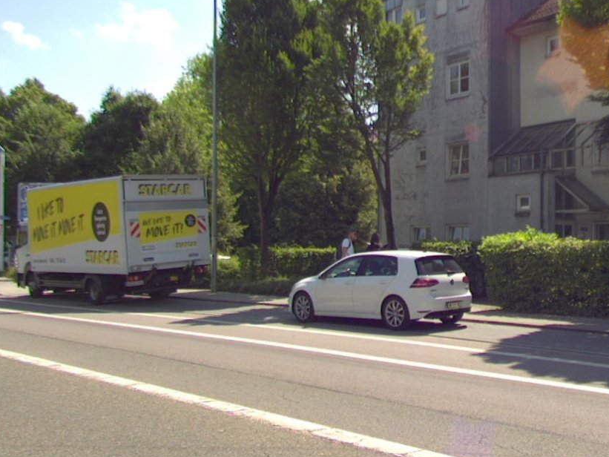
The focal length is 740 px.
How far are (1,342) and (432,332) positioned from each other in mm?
7214

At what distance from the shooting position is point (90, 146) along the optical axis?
50.6 metres

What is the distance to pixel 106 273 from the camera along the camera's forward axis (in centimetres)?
2134

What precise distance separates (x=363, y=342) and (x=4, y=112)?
6517 centimetres

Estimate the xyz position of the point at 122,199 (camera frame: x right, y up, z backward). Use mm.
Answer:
(-4623, 717, -20537)

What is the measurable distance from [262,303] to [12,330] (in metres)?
7.13

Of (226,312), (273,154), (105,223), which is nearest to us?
(226,312)

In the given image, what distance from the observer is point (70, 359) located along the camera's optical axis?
10611mm

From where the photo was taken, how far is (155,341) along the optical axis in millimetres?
12793

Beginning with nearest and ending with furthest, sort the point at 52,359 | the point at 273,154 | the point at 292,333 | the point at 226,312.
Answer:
the point at 52,359 → the point at 292,333 → the point at 226,312 → the point at 273,154

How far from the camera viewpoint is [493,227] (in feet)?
77.4

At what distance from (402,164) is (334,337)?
50.9 ft

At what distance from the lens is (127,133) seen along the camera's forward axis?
165ft

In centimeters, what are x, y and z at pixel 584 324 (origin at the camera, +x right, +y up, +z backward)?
(539, -181, -1363)

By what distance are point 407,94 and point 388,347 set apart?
1149cm

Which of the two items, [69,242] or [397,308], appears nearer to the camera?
[397,308]

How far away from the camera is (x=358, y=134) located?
2101 cm

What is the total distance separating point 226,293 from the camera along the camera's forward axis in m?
24.5

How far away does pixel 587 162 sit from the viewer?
72.6ft

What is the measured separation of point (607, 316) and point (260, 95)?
42.8 feet

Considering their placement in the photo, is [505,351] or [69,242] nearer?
[505,351]

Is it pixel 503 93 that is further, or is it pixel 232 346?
pixel 503 93

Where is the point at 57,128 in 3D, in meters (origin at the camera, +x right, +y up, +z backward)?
(-16.17, 6.50, -53.46)
